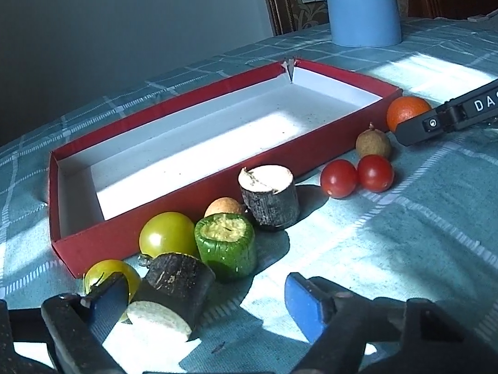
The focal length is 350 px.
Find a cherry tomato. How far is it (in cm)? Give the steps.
Position in the image: (339, 179)
Edge pixels: (339, 159), (339, 198)
Span in the image = 198 - 159 = 39 px
True span ~ 2.6 cm
Depth = focal length * true span / span in the image = 350 * 2.6 / 39 = 23.3 cm
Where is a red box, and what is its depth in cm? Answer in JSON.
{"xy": [175, 156], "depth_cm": 33.1}
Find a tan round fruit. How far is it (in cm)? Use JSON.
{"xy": [373, 141], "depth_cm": 23.3}
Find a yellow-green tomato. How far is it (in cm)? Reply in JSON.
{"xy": [170, 231], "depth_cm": 19.5}
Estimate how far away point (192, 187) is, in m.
0.217
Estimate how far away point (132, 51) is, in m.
1.093
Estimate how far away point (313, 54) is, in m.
0.551
